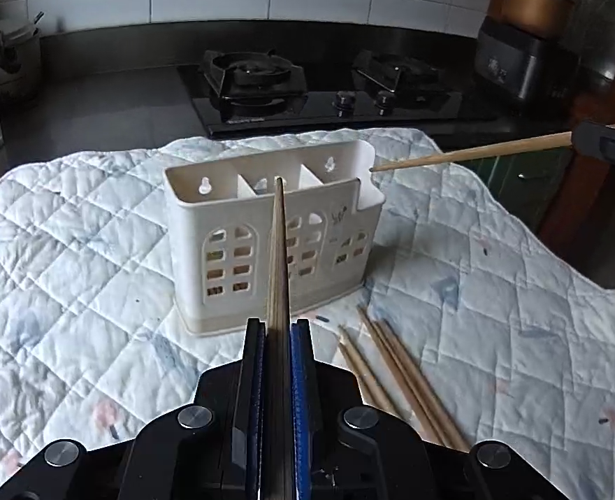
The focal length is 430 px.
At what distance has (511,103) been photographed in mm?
1103

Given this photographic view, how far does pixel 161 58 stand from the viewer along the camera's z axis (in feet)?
3.32

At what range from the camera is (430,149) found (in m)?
0.74

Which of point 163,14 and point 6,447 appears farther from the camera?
point 163,14

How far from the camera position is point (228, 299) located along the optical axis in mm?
356

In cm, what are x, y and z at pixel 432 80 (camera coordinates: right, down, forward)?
(34.5, -45.2, 106.8)

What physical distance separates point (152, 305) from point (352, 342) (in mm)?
195

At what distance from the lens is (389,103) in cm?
94.4

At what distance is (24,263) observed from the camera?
0.41 meters

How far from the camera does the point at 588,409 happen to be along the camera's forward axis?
13.91 inches

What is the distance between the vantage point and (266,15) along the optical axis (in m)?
1.08

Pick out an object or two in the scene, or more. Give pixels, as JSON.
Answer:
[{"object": "dark chopstick", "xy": [277, 303]}, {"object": "pale chopstick", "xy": [478, 153]}, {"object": "caddy", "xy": [268, 233]}]

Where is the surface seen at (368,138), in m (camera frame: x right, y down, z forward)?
(0.110, -0.197, 0.747)

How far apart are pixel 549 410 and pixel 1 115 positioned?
3.492ft

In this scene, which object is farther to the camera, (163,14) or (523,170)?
(523,170)

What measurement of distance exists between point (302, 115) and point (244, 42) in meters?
0.41

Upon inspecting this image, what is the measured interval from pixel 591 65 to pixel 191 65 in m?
1.27

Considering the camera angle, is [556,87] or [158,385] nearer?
[158,385]
